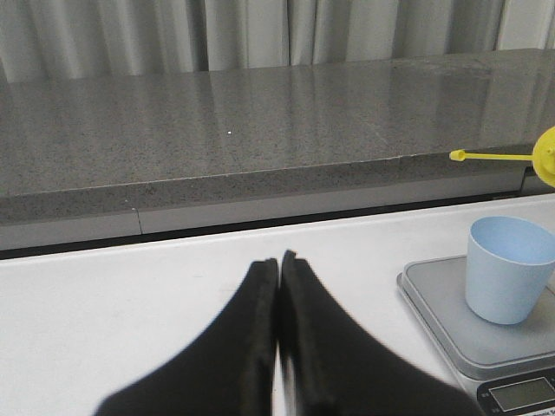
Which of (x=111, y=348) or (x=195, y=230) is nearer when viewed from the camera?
(x=111, y=348)

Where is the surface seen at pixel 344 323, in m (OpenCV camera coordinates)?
(0.013, 0.026, 0.083)

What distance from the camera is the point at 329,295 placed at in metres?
0.096

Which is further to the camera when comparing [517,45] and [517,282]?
[517,45]

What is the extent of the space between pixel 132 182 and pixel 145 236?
0.291 ft

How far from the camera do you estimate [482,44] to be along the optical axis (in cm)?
122.9

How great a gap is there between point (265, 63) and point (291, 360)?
112.1 centimetres

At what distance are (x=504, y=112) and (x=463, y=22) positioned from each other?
22.40 inches

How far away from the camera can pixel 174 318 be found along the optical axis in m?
0.477

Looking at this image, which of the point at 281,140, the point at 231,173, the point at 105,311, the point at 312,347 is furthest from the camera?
the point at 281,140

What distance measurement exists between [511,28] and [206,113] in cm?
93.7

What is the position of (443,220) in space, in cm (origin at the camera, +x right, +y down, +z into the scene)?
(24.5, 4.7, 63.2)

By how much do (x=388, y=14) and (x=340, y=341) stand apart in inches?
47.98

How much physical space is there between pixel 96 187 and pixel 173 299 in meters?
0.179

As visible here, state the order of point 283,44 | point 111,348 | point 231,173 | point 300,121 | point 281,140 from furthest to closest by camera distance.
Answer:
1. point 283,44
2. point 300,121
3. point 281,140
4. point 231,173
5. point 111,348

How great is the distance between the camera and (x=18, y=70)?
105.1 cm

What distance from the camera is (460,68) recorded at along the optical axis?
104.6cm

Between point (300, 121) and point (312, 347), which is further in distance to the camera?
point (300, 121)

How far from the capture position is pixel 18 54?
103.7cm

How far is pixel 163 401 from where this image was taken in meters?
0.058

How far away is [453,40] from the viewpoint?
1224 millimetres

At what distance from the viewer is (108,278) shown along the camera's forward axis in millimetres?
539

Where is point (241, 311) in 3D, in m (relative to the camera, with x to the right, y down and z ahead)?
(-0.008, 0.026, 0.090)
